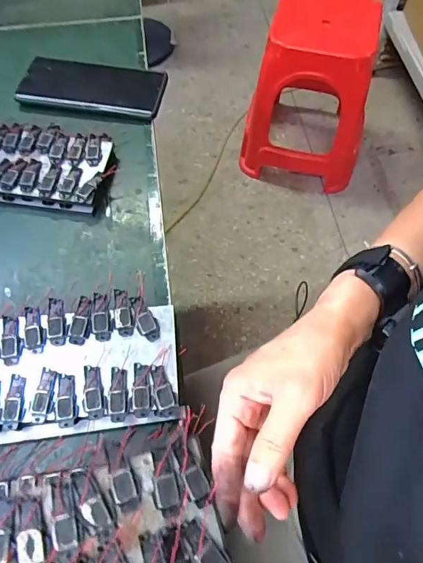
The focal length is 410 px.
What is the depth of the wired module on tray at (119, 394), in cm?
31.3
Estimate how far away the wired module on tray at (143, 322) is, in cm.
33.6
